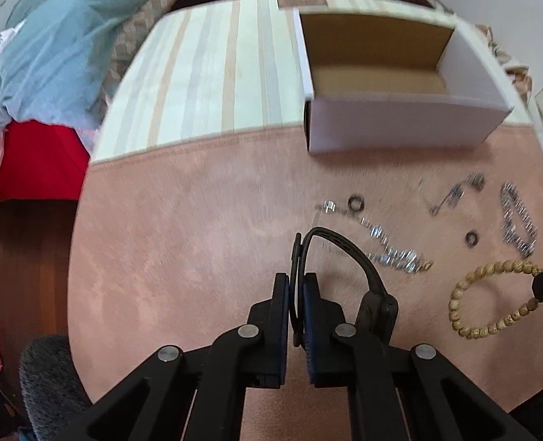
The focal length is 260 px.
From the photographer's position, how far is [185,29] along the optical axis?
0.968ft

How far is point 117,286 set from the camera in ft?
0.66

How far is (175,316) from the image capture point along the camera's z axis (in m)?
0.19

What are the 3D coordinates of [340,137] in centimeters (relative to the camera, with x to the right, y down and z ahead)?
(5.3, -6.5, 19.0)

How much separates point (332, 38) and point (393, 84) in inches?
3.19

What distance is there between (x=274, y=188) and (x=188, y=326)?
13.2cm

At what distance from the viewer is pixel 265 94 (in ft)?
0.78

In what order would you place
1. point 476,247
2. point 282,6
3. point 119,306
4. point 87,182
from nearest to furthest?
point 476,247 → point 119,306 → point 87,182 → point 282,6

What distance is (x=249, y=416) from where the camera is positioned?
16.1 centimetres

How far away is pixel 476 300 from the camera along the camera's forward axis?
0.528ft

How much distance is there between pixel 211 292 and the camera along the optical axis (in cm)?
19.2

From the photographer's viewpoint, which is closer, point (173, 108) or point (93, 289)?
point (93, 289)

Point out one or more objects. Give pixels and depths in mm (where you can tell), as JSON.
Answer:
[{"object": "blue-stone chain", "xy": [388, 249]}, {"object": "black wristband", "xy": [344, 249]}, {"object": "striped cloth", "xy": [215, 74], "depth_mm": 254}, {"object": "open white cardboard box", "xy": [392, 95]}, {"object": "blue blanket", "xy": [51, 36]}, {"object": "thin silver chain", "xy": [456, 192]}]

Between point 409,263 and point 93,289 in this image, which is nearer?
point 409,263

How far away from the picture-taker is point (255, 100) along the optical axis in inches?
9.29

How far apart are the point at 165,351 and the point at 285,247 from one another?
0.14 metres

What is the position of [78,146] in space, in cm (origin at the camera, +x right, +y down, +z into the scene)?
(-34.8, -12.6, 35.2)
